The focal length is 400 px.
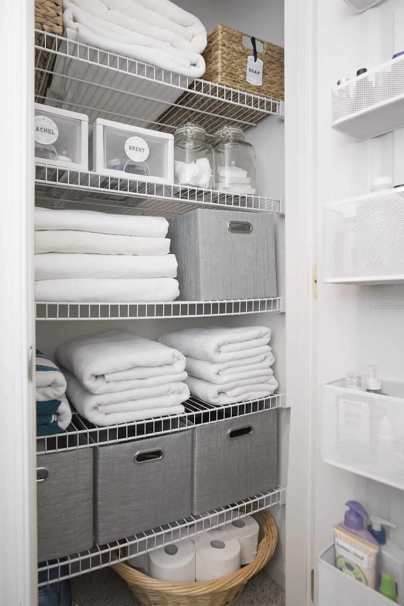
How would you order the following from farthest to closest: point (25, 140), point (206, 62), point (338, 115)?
point (206, 62) > point (338, 115) > point (25, 140)

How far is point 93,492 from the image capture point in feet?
3.38

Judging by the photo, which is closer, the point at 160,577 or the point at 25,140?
the point at 25,140

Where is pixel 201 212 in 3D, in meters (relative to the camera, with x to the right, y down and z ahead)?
(0.00, -0.27, 1.17)

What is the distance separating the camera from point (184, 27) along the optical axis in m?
1.20

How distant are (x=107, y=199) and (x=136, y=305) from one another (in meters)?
0.37

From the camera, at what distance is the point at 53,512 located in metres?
0.96

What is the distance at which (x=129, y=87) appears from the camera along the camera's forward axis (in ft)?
3.83

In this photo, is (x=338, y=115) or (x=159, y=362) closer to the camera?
(x=338, y=115)

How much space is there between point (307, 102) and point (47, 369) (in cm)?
94

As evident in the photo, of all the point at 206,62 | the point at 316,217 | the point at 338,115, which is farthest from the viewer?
the point at 206,62

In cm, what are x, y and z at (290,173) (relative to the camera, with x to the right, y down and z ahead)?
(25, -36, 111)

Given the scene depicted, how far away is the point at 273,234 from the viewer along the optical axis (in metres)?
1.32

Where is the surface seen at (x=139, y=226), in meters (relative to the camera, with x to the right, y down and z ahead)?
(-0.18, -0.22, 1.12)

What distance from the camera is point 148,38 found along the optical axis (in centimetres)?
109

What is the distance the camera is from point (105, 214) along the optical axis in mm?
1092

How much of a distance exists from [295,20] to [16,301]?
1.02 metres

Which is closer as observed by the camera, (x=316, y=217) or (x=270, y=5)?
(x=316, y=217)

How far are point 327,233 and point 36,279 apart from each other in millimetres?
696

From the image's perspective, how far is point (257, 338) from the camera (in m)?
1.31

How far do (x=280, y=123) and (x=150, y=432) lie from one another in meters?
1.08

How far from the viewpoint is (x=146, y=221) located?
1139 millimetres

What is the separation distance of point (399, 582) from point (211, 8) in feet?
6.32
